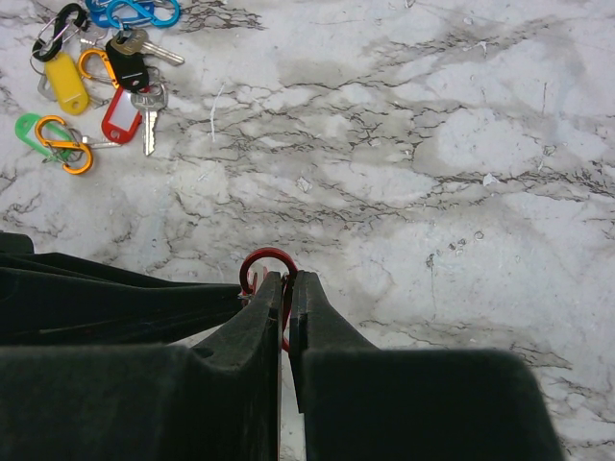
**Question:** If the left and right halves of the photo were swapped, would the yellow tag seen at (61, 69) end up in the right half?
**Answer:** yes

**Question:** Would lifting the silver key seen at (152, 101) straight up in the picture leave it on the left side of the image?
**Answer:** yes

